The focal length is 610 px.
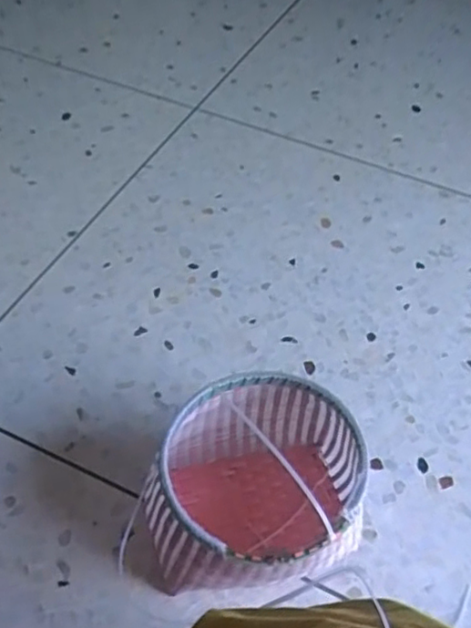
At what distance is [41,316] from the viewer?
104.0 cm

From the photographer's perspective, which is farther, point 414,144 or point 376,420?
point 414,144

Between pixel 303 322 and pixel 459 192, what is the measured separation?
53.2cm

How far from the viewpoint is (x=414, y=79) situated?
164.4 cm

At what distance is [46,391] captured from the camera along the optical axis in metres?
0.951

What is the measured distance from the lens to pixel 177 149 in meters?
1.369

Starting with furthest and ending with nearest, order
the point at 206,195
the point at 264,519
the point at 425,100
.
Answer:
1. the point at 425,100
2. the point at 206,195
3. the point at 264,519

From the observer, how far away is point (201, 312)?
1.079m

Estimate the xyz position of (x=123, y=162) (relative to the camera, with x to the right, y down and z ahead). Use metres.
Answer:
(-0.243, -0.326, 1.342)

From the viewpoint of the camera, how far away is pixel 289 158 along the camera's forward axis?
53.84 inches

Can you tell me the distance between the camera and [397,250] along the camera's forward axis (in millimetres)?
1204

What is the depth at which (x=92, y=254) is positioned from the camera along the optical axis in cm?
114.4

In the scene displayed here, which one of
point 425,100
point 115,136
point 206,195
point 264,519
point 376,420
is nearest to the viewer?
point 264,519

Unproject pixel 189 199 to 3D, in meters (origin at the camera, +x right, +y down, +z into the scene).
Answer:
(-0.095, -0.233, 1.262)

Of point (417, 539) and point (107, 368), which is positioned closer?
point (417, 539)

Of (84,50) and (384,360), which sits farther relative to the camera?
(84,50)

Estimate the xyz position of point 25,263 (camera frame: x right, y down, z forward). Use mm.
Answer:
(-387, -91, 1124)

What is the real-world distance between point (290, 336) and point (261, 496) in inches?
11.99

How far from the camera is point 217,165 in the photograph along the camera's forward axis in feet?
4.403

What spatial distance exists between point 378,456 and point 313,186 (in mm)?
623

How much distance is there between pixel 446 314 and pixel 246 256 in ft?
1.245

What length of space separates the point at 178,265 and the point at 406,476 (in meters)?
0.544

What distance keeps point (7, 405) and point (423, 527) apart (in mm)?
636
